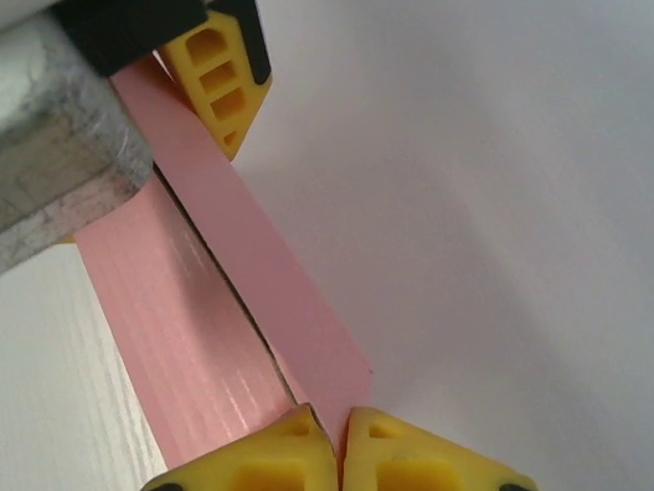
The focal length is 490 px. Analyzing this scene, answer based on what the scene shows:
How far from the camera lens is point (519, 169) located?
22.7cm

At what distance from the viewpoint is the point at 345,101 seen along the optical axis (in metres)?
0.26

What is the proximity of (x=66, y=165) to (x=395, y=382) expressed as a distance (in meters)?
0.16

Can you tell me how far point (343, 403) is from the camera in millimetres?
89

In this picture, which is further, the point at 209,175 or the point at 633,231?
the point at 633,231

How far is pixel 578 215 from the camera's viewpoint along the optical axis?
21.4cm

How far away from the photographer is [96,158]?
66mm

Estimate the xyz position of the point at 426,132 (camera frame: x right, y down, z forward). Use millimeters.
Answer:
(50, -57, 243)

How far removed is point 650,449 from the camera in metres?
0.18

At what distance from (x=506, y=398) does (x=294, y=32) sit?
0.23 metres

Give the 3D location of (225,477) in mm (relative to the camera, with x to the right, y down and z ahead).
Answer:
(-14, 32, 67)

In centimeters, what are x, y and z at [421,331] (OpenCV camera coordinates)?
(4.0, 3.7, 20.6)

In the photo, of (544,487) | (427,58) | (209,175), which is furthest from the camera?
(427,58)

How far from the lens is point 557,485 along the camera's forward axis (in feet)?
0.58

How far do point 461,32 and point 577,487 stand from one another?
0.23 metres

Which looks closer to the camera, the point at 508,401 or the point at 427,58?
the point at 508,401

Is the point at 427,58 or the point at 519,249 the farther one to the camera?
the point at 427,58

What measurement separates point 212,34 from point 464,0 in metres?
0.20

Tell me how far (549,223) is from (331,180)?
10.3 centimetres

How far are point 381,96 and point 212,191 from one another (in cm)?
16.3

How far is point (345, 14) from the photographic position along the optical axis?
28.2 centimetres

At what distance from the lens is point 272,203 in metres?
0.24

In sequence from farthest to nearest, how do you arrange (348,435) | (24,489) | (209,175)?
(24,489)
(209,175)
(348,435)
